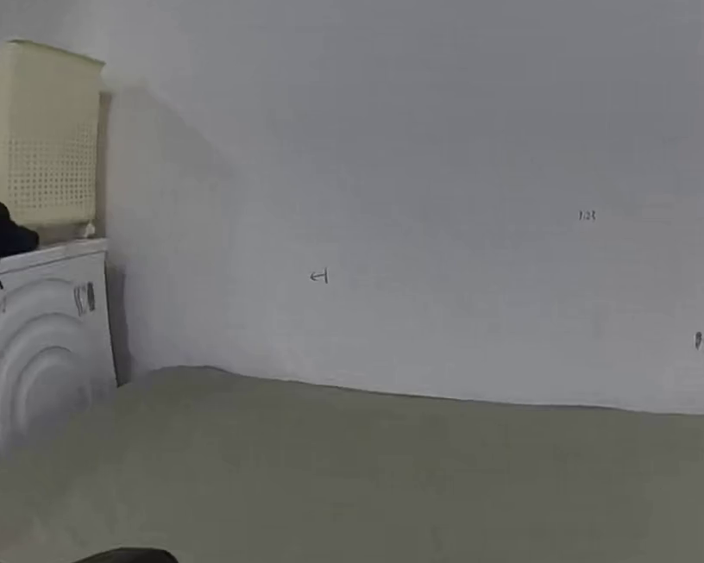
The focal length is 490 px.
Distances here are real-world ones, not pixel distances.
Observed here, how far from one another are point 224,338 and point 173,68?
2.547 feet

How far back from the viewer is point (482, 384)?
1178mm

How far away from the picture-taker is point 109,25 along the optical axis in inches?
52.56

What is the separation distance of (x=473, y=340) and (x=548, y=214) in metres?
0.359

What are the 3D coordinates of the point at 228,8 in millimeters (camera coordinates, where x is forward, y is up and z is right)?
(1228, 752, -375)

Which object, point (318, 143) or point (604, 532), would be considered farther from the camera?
point (318, 143)

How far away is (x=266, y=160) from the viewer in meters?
1.251

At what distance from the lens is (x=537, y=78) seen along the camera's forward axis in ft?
3.449

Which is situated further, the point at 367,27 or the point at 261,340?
the point at 261,340

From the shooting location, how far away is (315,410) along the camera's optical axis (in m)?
1.068

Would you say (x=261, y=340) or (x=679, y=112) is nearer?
(x=679, y=112)

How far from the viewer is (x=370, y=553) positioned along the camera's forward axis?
0.576 metres

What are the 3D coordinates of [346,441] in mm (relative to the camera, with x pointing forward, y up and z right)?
(917, -306, -18)

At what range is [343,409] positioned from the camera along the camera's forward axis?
3.536 feet

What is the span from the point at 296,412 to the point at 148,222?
725mm

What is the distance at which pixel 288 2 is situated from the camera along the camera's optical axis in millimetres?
1183

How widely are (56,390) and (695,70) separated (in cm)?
175.7

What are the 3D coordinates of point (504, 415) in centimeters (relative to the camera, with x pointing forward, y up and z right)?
(103.6, -30.4, 33.8)

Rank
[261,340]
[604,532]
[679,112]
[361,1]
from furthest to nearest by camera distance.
[261,340] > [361,1] > [679,112] > [604,532]

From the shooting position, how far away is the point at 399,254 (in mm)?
1192

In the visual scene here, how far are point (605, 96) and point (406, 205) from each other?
0.552 metres

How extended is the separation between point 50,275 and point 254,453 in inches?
26.60

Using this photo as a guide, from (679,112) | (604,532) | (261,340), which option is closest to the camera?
(604,532)
